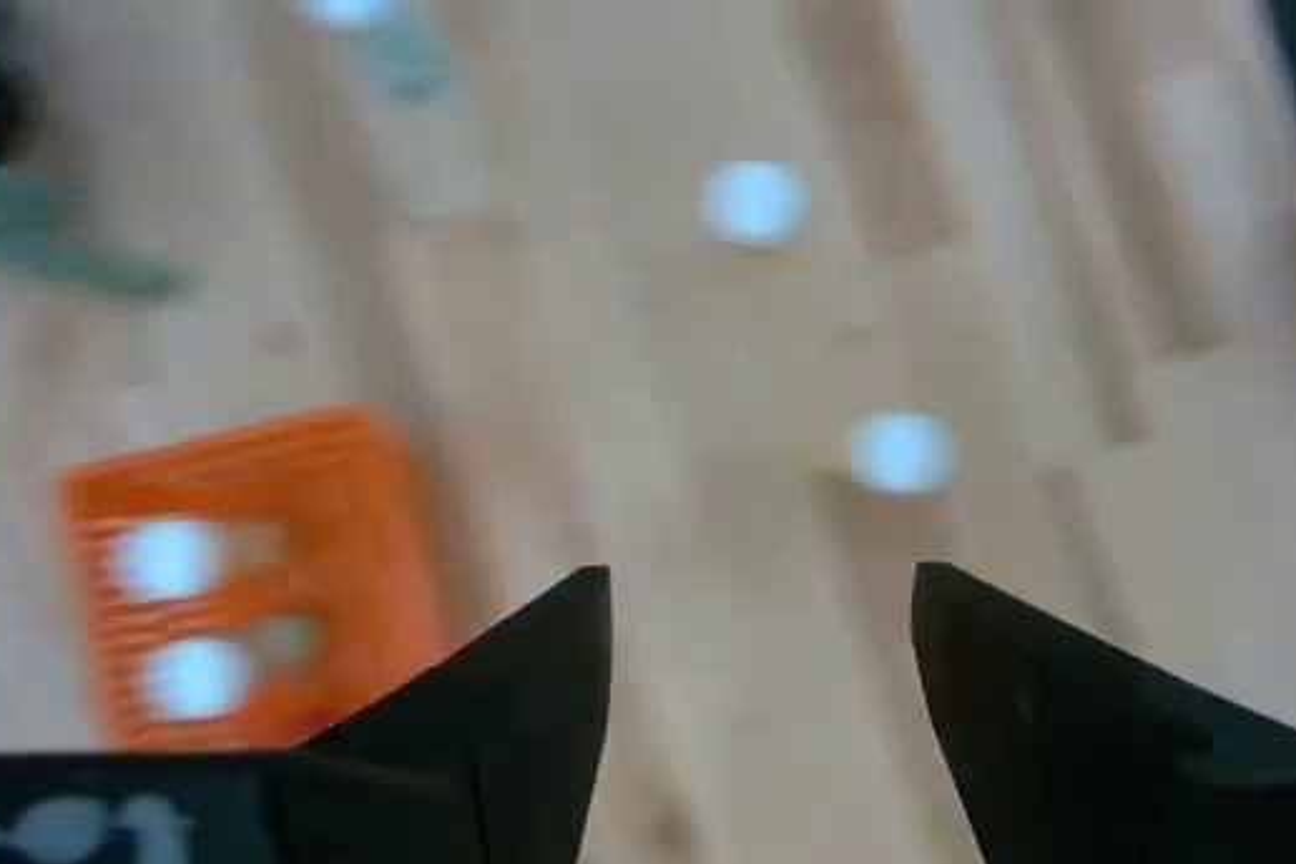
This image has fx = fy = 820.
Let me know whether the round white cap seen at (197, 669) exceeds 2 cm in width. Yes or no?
Yes
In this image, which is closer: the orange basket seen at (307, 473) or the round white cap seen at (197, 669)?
The round white cap
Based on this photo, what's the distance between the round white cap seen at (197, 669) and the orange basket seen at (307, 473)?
86 mm
